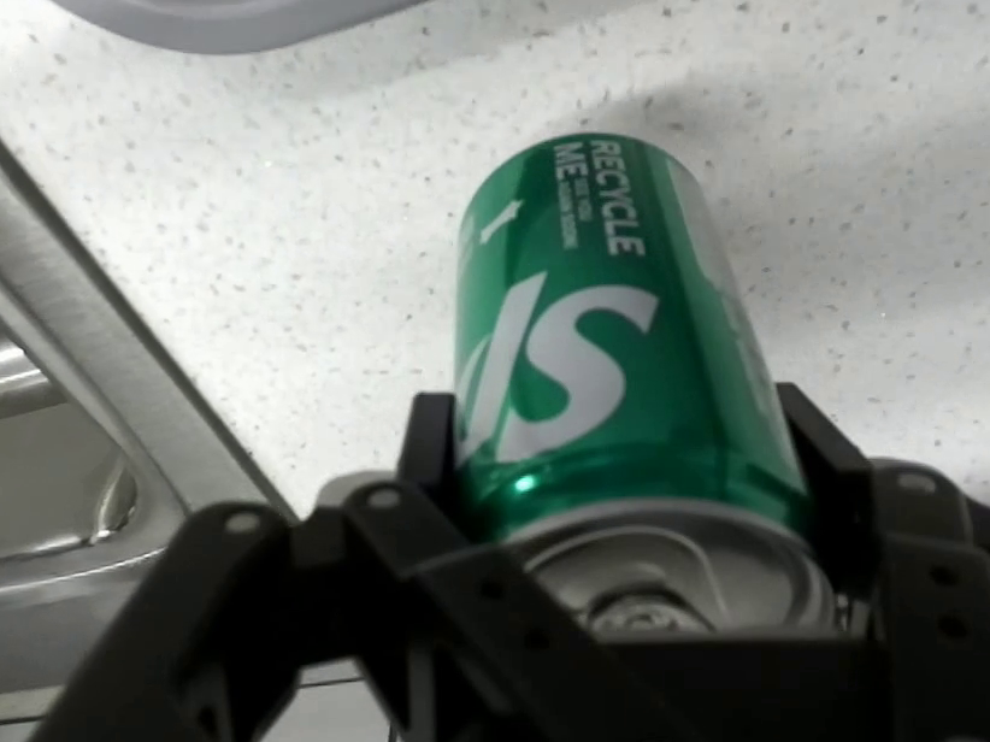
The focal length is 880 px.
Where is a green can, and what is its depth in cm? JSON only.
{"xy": [618, 428], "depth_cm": 12.9}
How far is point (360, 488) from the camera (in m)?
0.13
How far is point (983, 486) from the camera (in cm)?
31.5
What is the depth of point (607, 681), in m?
0.08
